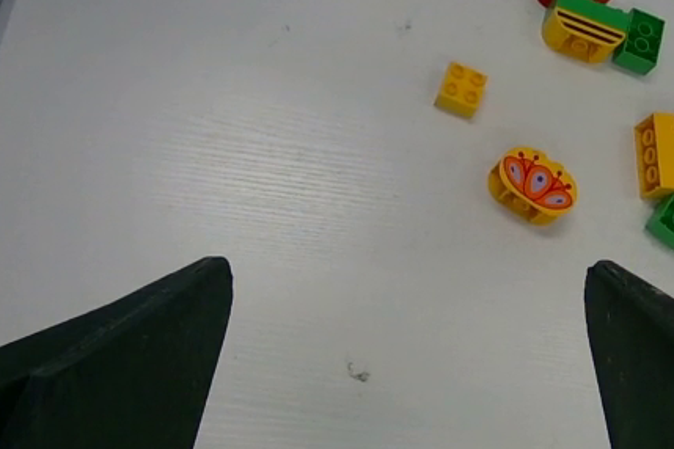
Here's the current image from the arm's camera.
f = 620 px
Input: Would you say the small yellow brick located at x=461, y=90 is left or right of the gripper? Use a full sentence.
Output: Relative to the gripper, the small yellow brick located at x=461, y=90 is on the right.
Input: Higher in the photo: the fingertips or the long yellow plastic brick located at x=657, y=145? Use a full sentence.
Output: The long yellow plastic brick located at x=657, y=145 is higher in the photo.
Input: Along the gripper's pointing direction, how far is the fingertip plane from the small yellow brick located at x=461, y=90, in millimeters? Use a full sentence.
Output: Along the gripper's pointing direction, the small yellow brick located at x=461, y=90 lies ahead of the fingertips by 281 millimeters.
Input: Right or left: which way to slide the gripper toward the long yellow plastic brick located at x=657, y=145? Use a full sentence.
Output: In the photo, the long yellow plastic brick located at x=657, y=145 is found to the right of the gripper.
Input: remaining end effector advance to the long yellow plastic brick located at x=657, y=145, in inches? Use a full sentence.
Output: The approach-axis offset between the TCP and the long yellow plastic brick located at x=657, y=145 is 10.1 inches.
